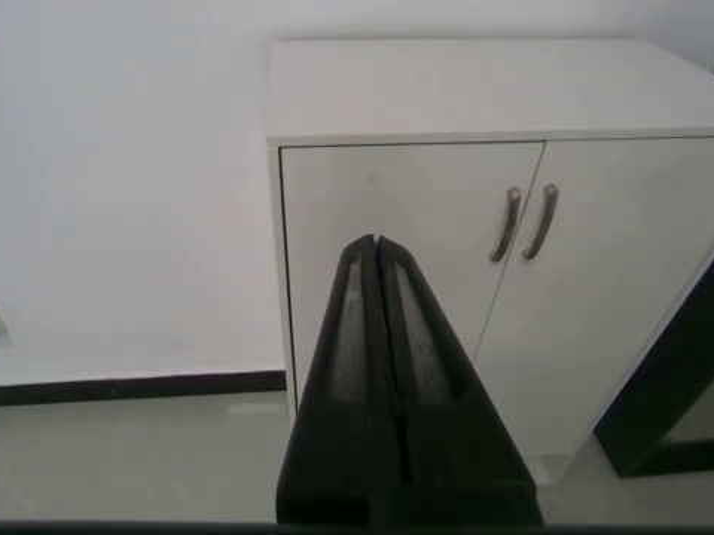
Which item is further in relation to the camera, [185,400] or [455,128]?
[185,400]

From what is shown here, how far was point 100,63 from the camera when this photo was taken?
0.630 metres

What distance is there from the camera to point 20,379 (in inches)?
39.77

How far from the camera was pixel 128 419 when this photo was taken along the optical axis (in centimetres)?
104.9

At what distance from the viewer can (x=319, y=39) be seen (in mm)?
646

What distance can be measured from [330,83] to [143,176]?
1.232 feet

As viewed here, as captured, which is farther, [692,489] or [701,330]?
[692,489]

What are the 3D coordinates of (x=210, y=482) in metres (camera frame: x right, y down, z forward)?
(-0.300, 0.440, 0.977)

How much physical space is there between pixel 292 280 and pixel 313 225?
74mm

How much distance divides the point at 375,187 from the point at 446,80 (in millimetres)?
170

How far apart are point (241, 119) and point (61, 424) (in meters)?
0.807

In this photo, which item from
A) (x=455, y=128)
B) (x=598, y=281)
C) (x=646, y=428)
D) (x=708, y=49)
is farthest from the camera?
(x=646, y=428)

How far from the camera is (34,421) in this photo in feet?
3.392

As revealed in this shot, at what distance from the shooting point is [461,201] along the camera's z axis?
49.4 centimetres

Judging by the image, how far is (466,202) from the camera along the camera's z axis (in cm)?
49.7

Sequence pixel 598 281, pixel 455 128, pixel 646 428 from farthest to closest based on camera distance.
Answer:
pixel 646 428, pixel 598 281, pixel 455 128

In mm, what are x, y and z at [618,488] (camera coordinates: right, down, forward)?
(554, 471, 1051)

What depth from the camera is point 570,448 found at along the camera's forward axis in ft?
2.966

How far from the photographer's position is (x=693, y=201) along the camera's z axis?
543mm

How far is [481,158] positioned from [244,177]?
416 mm

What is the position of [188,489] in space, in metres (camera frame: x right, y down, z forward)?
(-0.342, 0.450, 0.964)

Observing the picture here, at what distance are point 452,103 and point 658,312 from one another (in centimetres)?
41.6
